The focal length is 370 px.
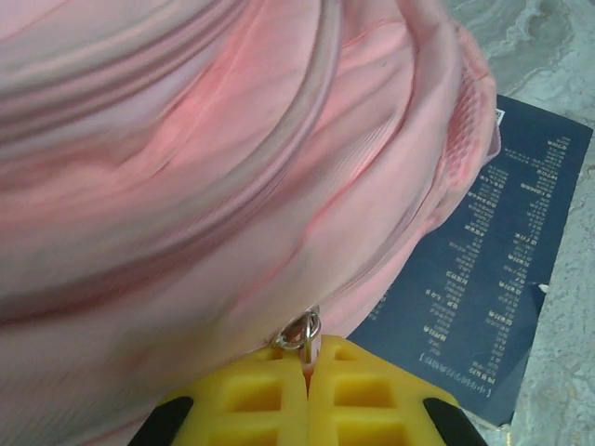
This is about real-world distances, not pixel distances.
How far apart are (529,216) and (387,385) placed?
0.572 ft

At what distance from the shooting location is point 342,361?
0.077m

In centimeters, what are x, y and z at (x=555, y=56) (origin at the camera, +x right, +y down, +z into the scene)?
(19.2, -12.7, 27.3)

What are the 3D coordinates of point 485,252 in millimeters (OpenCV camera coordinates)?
(97, 15, 191)

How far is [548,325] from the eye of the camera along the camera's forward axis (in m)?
0.190

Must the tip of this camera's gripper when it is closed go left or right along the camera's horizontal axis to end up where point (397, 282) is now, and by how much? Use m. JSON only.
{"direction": "right", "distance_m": 0.047}

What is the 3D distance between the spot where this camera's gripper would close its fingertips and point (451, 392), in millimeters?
103

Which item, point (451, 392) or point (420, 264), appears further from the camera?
point (420, 264)

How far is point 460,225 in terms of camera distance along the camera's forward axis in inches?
7.76

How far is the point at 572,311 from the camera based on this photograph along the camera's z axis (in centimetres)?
19.3

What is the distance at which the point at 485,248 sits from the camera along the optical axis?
7.54 inches

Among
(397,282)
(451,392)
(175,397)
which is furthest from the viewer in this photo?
(397,282)

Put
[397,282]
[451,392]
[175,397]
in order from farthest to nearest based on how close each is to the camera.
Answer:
1. [397,282]
2. [451,392]
3. [175,397]

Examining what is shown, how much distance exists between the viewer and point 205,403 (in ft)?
0.203

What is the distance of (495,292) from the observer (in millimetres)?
181

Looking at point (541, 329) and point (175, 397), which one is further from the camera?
point (541, 329)

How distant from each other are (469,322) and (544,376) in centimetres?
4.9

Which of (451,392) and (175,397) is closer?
(175,397)

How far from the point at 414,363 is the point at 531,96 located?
210 millimetres

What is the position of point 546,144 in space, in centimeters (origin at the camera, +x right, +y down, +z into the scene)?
(15.0, -4.9, 22.1)

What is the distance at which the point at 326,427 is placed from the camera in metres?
0.056

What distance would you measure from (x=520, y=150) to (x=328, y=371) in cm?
20.8

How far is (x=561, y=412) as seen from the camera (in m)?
0.173

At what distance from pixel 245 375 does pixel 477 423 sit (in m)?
0.135

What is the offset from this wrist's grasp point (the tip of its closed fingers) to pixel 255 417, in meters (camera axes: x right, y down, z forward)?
(-0.009, -0.004, -0.034)

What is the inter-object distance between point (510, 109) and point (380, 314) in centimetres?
16.1

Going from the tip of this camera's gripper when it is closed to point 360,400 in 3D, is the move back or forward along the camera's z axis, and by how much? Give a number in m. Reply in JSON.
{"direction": "back", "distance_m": 0.020}
